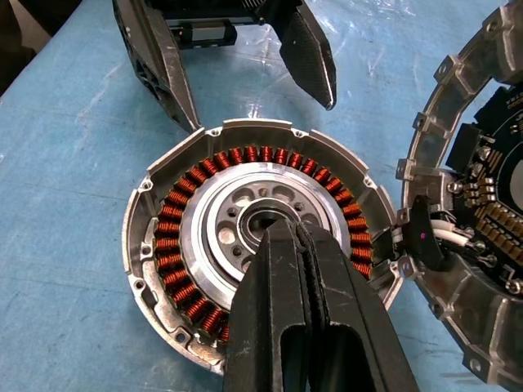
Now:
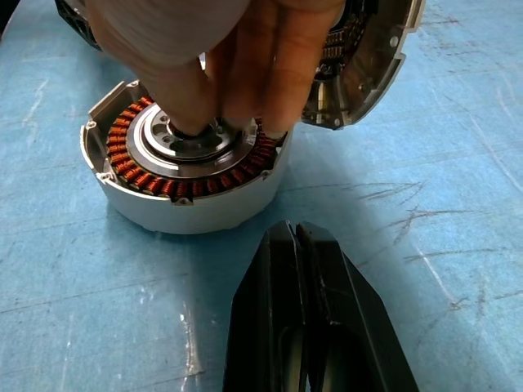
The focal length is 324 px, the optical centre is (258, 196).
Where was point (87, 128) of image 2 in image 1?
[139, 191]
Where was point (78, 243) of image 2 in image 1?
[88, 324]
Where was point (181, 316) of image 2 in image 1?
out of view
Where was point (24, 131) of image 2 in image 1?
[75, 130]
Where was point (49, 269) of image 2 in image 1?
[45, 349]
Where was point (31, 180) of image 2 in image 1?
[62, 206]
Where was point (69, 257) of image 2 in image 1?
[72, 341]
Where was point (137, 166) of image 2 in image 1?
[186, 261]
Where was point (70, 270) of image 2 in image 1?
[68, 361]
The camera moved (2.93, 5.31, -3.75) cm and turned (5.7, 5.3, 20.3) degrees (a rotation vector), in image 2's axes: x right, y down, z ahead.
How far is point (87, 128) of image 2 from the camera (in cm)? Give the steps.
Match in image 1: (139, 191)
Lens distortion: small
Without the rotation = (139, 191) rotated by (-5.7, -5.3, -20.3) degrees = (115, 272)
Parallax in y = 272 − 128 = 144 px
Pixels from centre = 272 − 196 = 76 px
Depth = (focal length × move down − pixels from centre × move ahead) ÷ parallax = (324 × 5.31 − 76 × (-3.75)) ÷ 144 = (1720.44 − (-285)) ÷ 144 = 2005.44 ÷ 144 = 13.9 cm
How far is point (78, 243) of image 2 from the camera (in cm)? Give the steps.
Match in image 1: (88, 324)
Lens distortion: small
Without the rotation = (88, 324) rotated by (-5.7, -5.3, -20.3) degrees = (106, 433)
Parallax in y = 433 − 243 = 190 px
Pixels from centre = 433 − 196 = 237 px
Depth = (focal length × move down − pixels from centre × move ahead) ÷ parallax = (324 × 5.31 − 237 × (-3.75)) ÷ 190 = (1720.44 − (-888.75)) ÷ 190 = 2609.19 ÷ 190 = 13.7 cm
